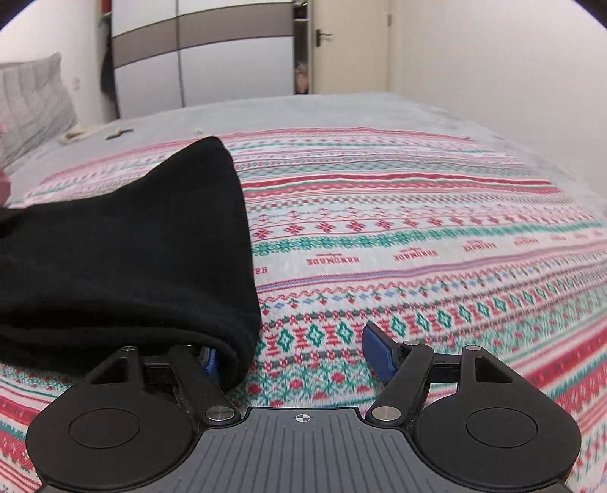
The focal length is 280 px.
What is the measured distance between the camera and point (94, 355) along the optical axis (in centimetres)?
10.8

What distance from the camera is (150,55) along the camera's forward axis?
4.453 ft

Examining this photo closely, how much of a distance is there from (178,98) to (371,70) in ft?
5.255

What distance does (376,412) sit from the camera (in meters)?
0.058

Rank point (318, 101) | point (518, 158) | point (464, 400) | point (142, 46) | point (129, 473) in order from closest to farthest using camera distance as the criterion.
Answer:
point (129, 473), point (464, 400), point (518, 158), point (318, 101), point (142, 46)

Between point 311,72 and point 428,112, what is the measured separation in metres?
1.394

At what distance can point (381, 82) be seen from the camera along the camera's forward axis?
209.8 cm

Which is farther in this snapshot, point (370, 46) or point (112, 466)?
point (370, 46)

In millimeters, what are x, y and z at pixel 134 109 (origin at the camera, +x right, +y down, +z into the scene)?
(-1282, -1118, 1568)

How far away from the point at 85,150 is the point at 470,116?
180.0cm

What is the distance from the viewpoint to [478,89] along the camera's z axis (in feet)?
3.698

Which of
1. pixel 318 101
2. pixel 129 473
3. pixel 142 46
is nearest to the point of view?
pixel 129 473

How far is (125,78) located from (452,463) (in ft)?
7.734

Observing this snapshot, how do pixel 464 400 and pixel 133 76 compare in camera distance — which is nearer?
pixel 464 400

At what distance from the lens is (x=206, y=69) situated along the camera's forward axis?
5.023 ft

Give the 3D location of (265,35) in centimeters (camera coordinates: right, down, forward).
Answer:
(-29.8, -153.0, 145.8)

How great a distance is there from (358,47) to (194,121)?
6.538 feet

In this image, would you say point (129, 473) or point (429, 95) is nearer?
point (129, 473)

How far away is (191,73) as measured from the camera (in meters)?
1.524

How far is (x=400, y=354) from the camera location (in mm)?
91

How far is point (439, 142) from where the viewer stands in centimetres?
46.1

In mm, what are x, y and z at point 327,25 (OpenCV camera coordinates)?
(141, -1930, 1728)

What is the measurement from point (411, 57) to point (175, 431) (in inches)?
95.47
